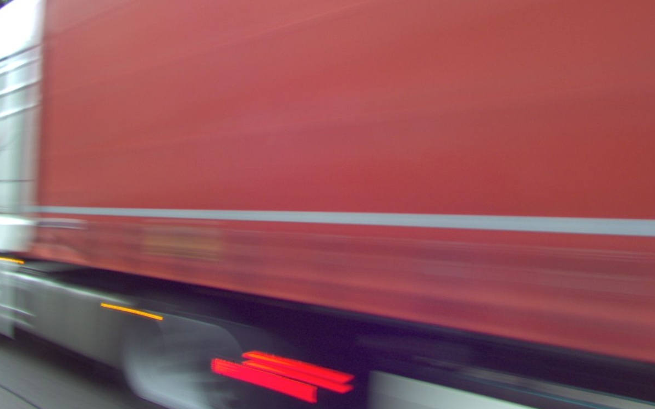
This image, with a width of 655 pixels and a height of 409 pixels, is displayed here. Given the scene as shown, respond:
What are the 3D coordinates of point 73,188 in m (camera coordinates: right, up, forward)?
(-2.07, 0.13, 4.35)

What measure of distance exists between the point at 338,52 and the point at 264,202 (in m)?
0.81

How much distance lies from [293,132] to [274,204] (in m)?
0.39

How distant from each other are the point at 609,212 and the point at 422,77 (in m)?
0.91

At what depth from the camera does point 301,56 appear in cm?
275

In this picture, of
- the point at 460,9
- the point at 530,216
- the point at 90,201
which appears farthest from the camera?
the point at 90,201

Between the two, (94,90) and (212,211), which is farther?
(94,90)

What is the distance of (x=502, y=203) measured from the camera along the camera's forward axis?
6.76ft

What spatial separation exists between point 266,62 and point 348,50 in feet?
1.81

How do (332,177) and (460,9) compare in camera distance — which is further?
(332,177)

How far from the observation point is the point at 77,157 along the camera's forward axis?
4.37m

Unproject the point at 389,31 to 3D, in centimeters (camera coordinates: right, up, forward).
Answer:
(27, 75, 244)

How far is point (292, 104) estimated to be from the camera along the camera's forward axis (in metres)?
2.80

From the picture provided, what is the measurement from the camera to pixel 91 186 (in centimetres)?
470

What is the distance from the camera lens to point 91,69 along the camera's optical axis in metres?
4.11

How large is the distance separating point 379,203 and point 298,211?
0.46 metres

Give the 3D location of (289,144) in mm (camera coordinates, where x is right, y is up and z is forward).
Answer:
(-203, 308, 2855)

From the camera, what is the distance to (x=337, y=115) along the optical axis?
8.68 feet

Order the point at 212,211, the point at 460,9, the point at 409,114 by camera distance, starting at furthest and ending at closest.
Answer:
the point at 212,211, the point at 409,114, the point at 460,9

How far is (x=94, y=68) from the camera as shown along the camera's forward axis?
13.4 feet

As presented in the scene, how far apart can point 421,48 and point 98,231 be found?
134 inches

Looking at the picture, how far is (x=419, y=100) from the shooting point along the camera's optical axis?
2.36m
